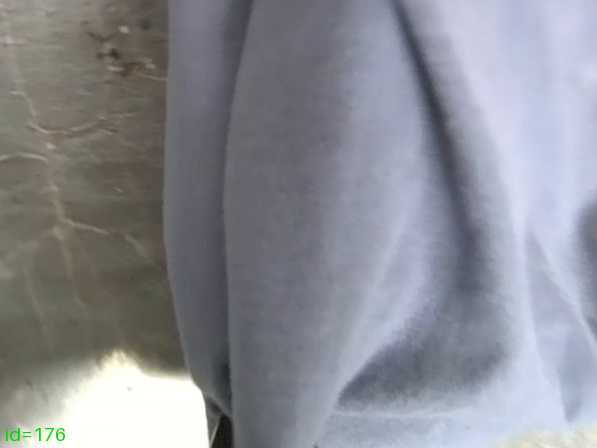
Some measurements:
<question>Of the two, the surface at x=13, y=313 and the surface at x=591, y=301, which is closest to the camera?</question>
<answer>The surface at x=13, y=313.</answer>
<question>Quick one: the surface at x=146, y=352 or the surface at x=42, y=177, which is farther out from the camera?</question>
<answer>The surface at x=146, y=352.</answer>
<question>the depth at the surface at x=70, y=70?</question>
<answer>About 91 millimetres.</answer>
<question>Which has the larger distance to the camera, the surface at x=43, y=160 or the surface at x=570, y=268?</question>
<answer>The surface at x=570, y=268.</answer>
